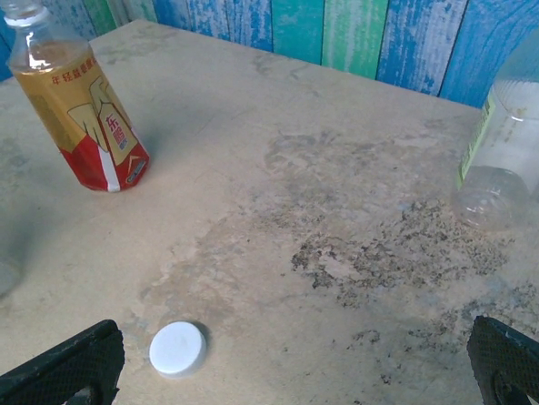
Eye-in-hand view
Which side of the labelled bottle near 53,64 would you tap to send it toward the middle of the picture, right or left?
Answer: left
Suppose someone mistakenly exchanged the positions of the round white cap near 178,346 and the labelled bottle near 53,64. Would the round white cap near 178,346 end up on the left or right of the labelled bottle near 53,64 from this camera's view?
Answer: left
